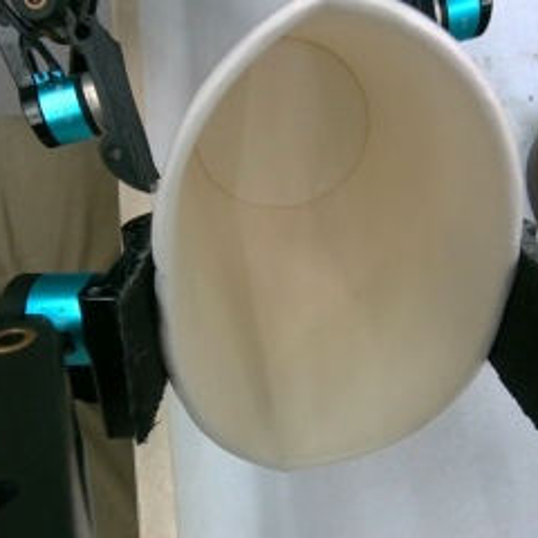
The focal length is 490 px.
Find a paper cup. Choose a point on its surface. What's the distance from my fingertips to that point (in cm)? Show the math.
Where the fingertips would meet: pixel (322, 296), depth ≈ 11.2 cm
Paper cup: pixel (330, 240), depth ≈ 12.9 cm
Forward = object depth - fingertip depth = 12.9 - 11.2 = 1.7 cm
Right of the fingertips ≈ 0.3 cm
Down from the fingertips ≈ -1.4 cm
Distance = √(forward² + right² + down²) = √(1.7² + 0.3² + (-1.4)²) = 2.2 cm
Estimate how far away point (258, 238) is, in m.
0.13
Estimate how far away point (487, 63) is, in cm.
23.8
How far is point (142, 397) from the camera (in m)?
0.08
